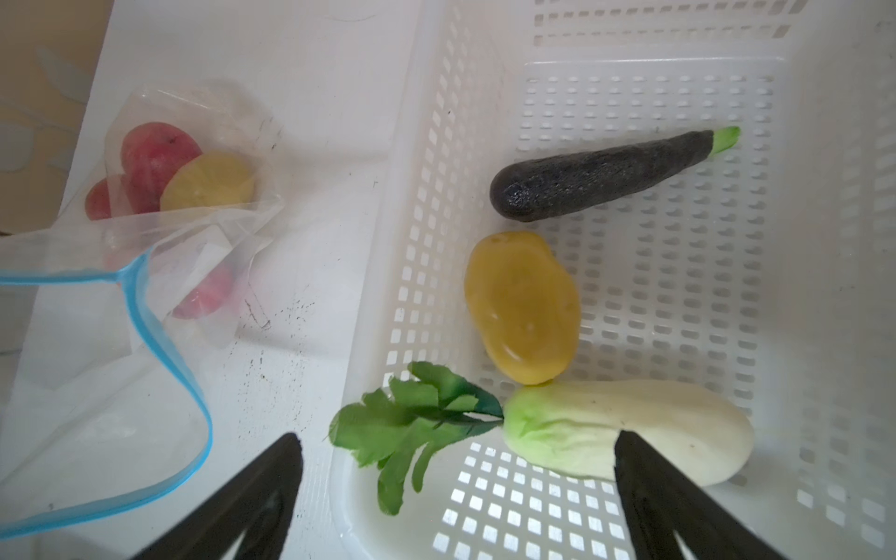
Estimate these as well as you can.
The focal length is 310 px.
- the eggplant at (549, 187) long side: 14.1 centimeters.
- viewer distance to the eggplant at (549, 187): 20.5 centimeters.
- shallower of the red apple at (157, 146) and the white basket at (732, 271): The white basket.
